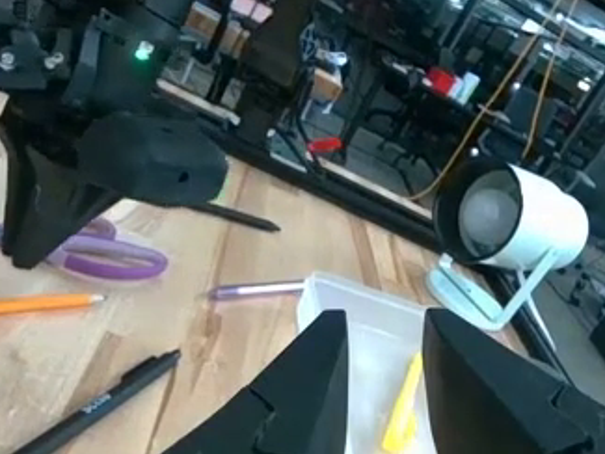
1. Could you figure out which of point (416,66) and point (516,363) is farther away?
point (416,66)
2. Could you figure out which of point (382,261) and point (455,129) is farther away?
point (455,129)
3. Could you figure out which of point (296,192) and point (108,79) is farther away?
point (296,192)
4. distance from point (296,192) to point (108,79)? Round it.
about 45 cm
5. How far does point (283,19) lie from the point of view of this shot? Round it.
about 66 cm
